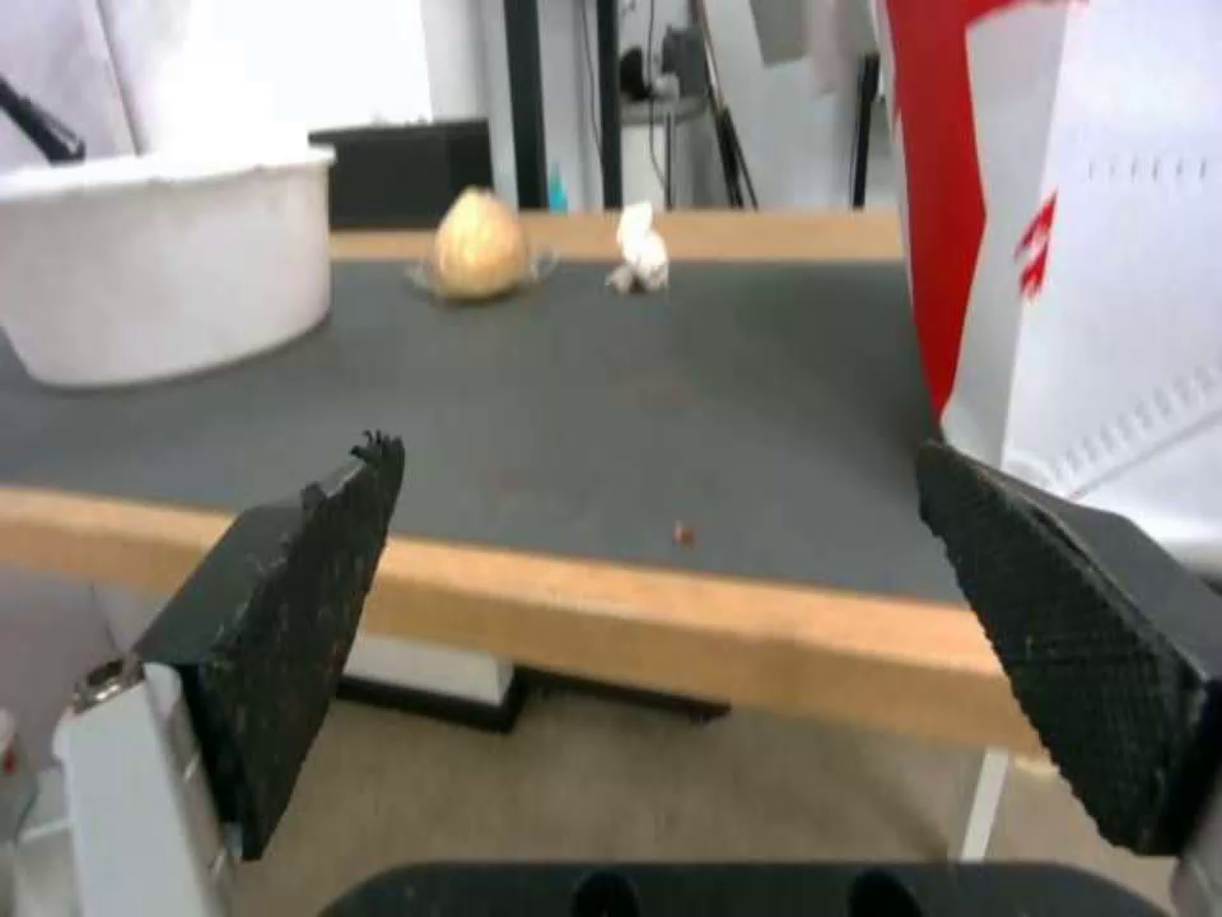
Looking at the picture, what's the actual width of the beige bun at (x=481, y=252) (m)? Just about 0.073 metres.
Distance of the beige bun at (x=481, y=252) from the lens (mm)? Maybe 486 millimetres.
